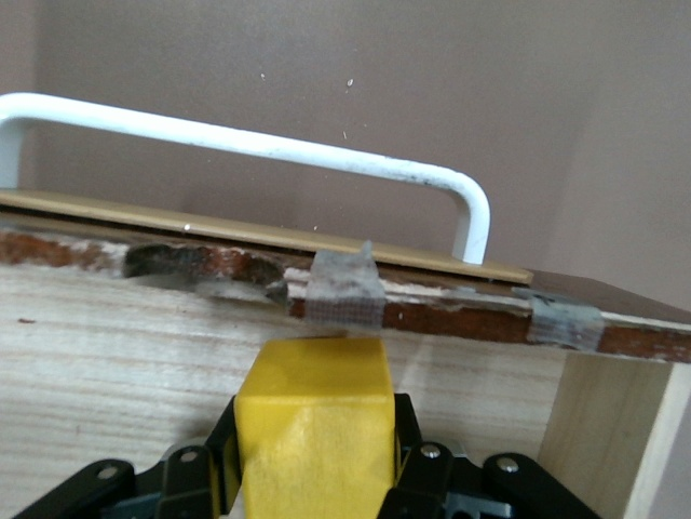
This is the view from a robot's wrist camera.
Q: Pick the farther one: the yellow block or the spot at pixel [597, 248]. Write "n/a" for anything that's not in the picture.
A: the spot at pixel [597, 248]
